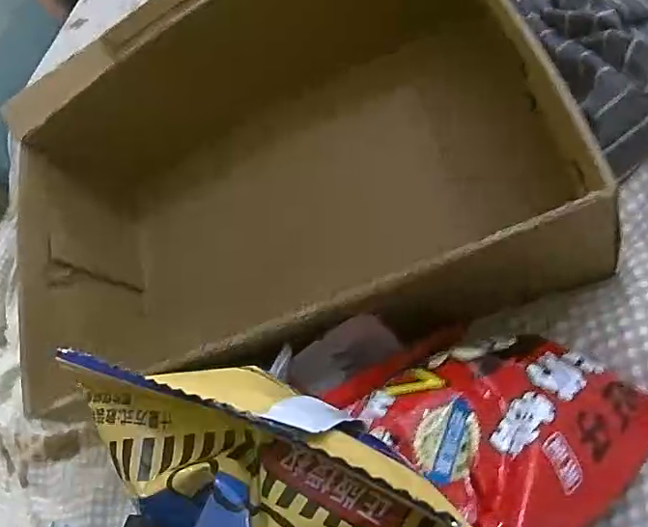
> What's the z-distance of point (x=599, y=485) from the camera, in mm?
163 mm
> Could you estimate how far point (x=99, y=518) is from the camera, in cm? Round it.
30 cm
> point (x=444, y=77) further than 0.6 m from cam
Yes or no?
No
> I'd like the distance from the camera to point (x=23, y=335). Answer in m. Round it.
0.29 m
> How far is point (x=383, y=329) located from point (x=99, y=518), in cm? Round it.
21 cm
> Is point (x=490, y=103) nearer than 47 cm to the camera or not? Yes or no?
Yes
